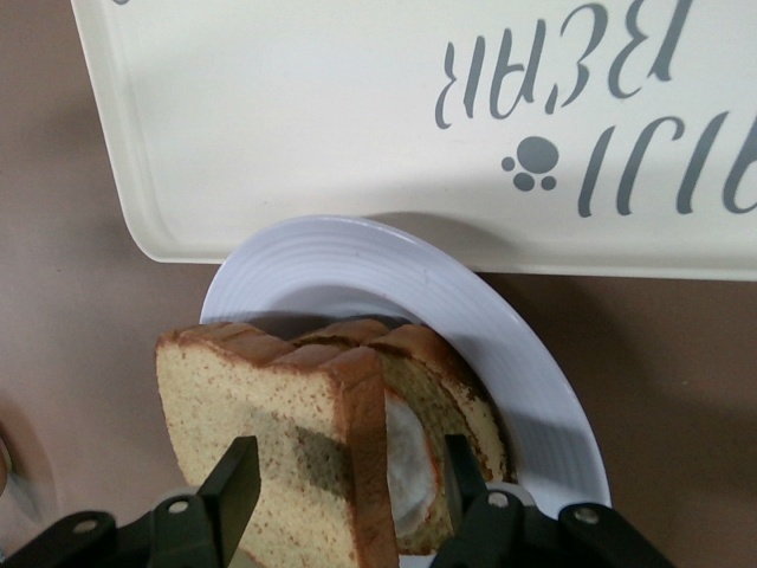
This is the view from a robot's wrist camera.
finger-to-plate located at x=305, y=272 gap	2.9 inches
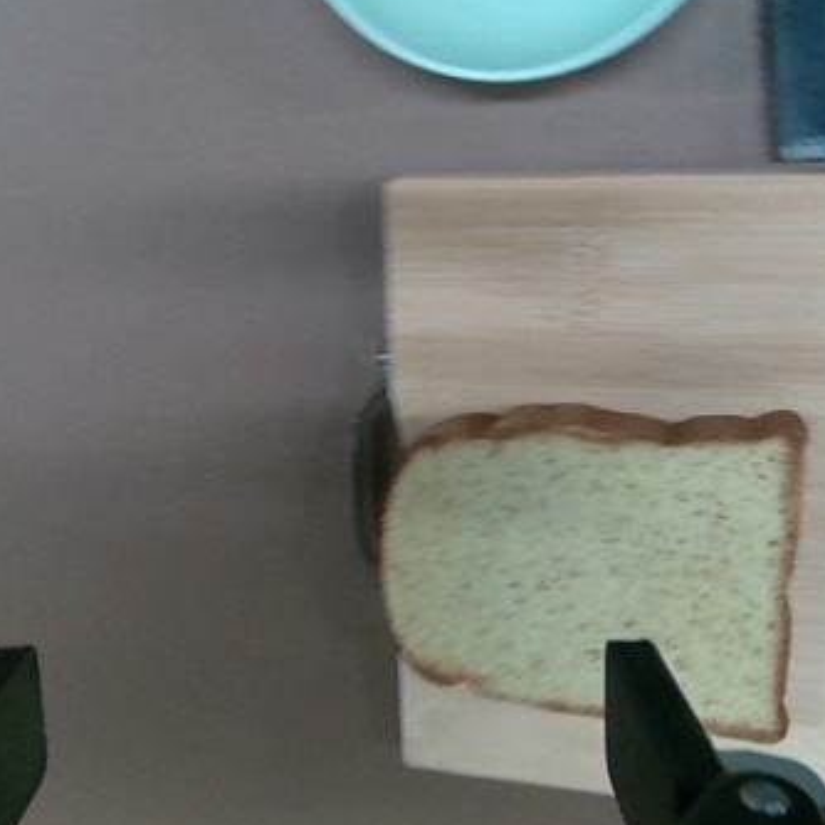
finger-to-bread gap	7.2 inches
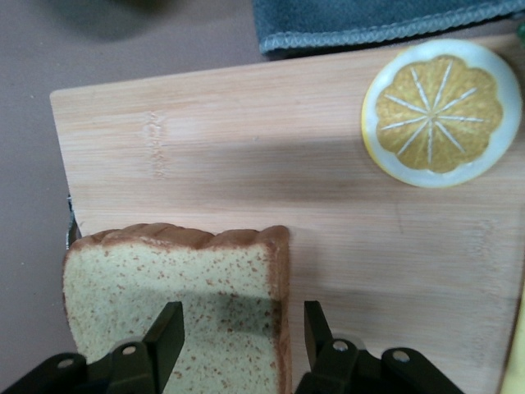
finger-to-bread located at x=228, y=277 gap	0.9 inches
